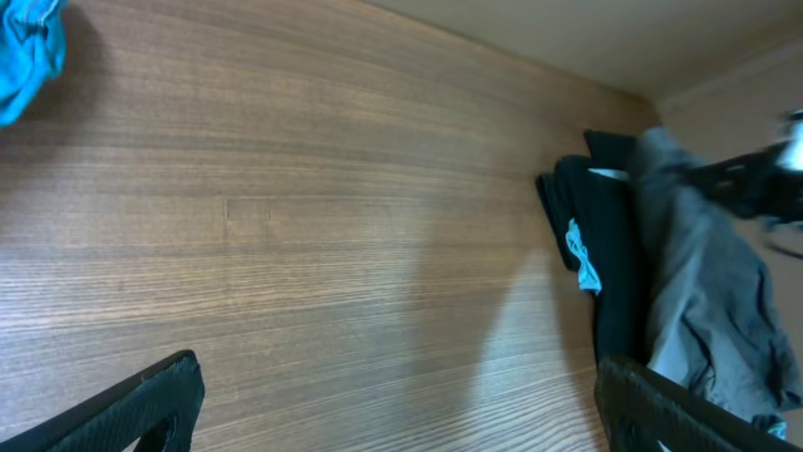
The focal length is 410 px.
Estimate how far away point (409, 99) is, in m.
0.516
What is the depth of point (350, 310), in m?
0.392
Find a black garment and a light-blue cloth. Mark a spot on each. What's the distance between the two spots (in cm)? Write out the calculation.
Black garment: pixel (584, 196), depth ≈ 62.4 cm
Light-blue cloth: pixel (590, 281), depth ≈ 58.1 cm
Offset in the image plane ≈ 12.6 cm
Depth offset = 62.4 − 58.1 = 4.3 cm
Total distance = √(offset in the image plane² + depth offset²) = √(12.6² + 4.3²) = 13.3 cm
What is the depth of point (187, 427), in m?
0.089
